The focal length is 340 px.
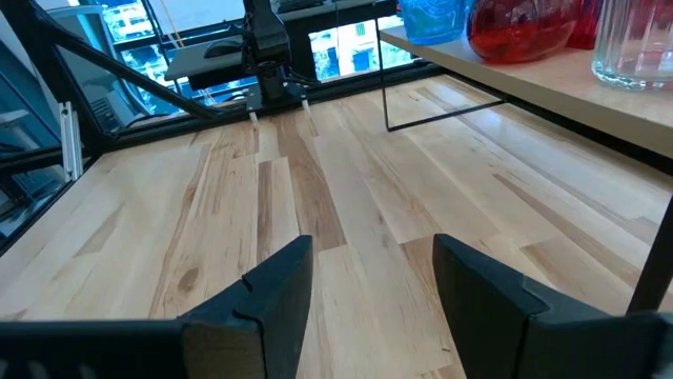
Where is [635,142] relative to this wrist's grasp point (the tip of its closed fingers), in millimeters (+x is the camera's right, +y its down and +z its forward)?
(114, -39, 35)

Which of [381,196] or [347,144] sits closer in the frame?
[381,196]

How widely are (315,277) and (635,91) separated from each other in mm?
246

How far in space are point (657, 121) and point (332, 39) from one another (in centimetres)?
111.8

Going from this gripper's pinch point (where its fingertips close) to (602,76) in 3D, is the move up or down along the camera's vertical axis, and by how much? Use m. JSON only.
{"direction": "up", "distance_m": 0.077}

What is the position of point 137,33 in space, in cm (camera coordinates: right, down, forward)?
(-176.2, -133.4, 288.1)

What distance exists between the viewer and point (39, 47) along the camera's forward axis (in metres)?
0.566

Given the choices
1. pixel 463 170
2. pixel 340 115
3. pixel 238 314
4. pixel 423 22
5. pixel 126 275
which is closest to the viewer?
pixel 238 314

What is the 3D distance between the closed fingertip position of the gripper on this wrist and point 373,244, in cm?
21.6

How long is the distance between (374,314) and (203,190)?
32.2 centimetres

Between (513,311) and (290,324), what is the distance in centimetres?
4.6

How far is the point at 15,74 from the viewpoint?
2350mm

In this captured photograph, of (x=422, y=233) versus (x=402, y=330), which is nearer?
(x=402, y=330)

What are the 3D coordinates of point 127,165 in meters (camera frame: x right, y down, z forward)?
(-0.382, -0.043, 0.599)

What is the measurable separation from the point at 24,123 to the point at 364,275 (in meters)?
1.795

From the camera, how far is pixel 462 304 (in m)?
0.086

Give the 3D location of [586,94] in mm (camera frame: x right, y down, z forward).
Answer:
(121, -48, 169)

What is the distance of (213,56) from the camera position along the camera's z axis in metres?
1.072

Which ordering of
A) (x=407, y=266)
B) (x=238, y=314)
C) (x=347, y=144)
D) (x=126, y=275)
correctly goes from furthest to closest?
(x=347, y=144) → (x=126, y=275) → (x=407, y=266) → (x=238, y=314)

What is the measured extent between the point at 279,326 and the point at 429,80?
0.727 m

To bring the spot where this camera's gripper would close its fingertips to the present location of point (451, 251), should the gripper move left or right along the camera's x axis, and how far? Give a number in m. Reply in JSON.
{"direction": "right", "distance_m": 0.018}

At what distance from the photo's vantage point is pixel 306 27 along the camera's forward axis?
103.8 cm

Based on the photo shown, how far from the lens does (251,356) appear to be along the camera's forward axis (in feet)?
0.175

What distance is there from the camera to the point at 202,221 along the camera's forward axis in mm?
403

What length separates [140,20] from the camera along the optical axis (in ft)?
9.288

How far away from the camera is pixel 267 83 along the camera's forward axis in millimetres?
678
